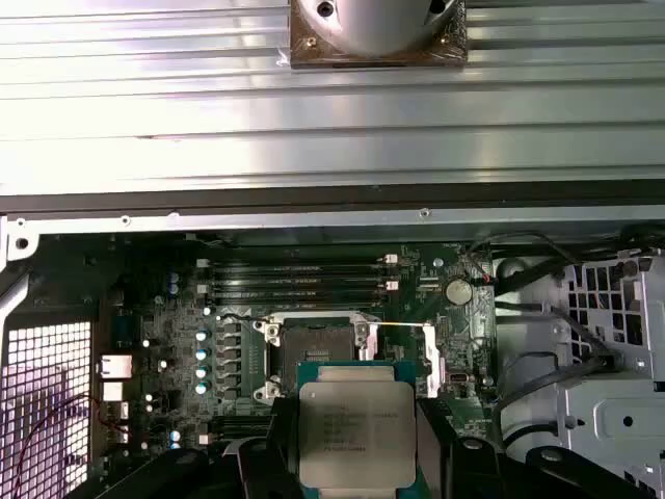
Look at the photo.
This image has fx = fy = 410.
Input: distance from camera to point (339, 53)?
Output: 36.2 centimetres
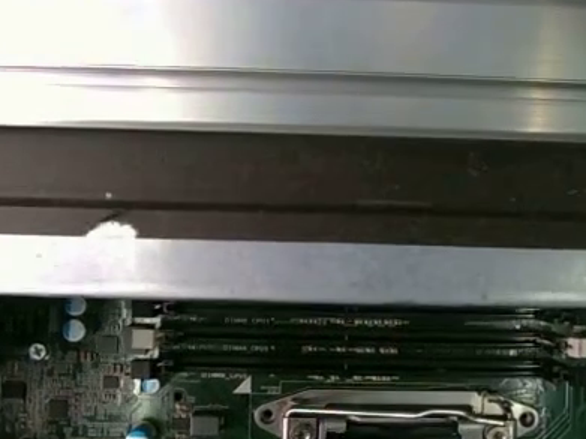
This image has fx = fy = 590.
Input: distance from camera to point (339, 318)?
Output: 21.2 centimetres
